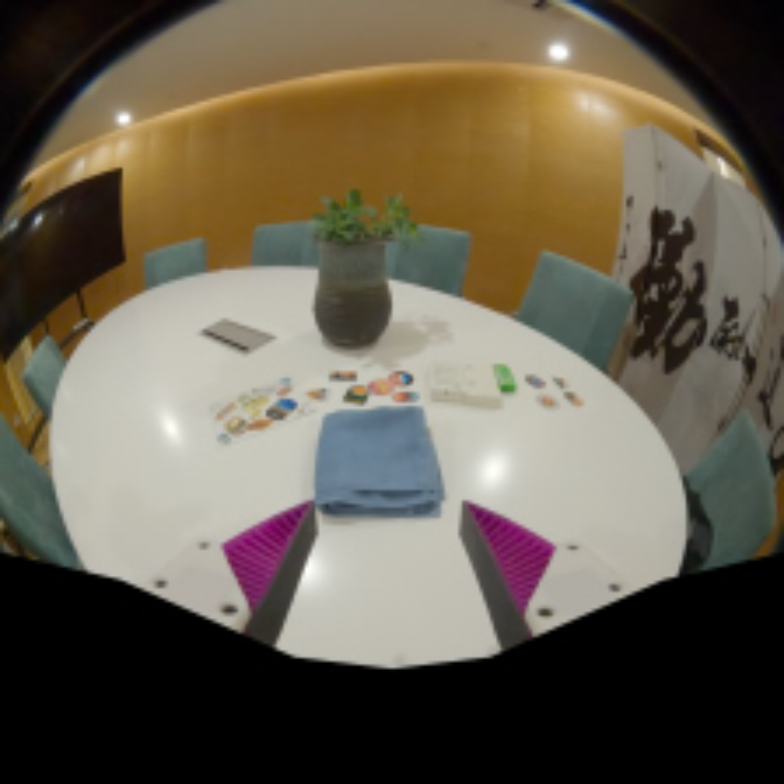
[INFO] the blue towel est. width: 18.1 cm
[INFO] point-to-point distance the green plant near (351, 222)–the blue towel near (376, 460): 48.3 cm
[INFO] estimated depth of the green plant: 57.8 cm
